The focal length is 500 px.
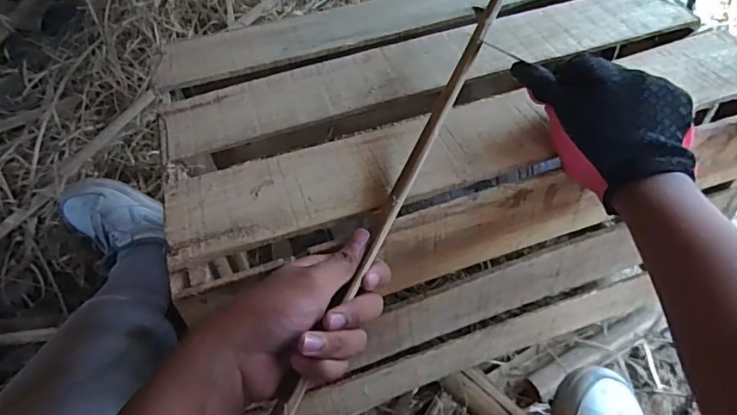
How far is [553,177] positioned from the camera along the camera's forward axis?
423 mm

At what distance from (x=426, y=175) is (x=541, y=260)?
0.185m

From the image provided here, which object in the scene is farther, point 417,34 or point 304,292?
point 417,34

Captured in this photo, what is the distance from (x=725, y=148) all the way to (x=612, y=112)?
6.97 inches

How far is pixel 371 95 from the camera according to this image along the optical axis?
494mm

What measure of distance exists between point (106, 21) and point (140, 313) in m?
0.657

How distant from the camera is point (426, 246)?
1.428 ft

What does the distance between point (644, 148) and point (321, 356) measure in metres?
0.278

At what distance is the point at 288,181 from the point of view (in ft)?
1.410

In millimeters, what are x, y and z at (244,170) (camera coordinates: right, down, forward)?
(-109, -34, 444)

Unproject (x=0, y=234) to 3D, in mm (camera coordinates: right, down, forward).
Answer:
(-613, 43, 848)

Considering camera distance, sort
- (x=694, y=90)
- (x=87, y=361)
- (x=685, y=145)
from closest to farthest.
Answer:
(x=685, y=145) → (x=694, y=90) → (x=87, y=361)

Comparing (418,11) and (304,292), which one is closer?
(304,292)

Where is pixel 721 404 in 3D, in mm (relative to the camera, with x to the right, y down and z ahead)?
(172, 95, 253)

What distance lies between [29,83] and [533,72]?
3.556 ft

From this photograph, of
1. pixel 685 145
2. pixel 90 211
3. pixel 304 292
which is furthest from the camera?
pixel 90 211

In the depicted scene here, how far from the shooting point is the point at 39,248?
86.5 cm

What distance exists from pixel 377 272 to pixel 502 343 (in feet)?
1.137

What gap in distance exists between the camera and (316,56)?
553 mm

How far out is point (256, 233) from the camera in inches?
15.52

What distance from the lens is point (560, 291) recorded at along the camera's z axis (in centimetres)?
58.5

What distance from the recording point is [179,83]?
53.5 centimetres

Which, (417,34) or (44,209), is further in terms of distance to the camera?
(44,209)
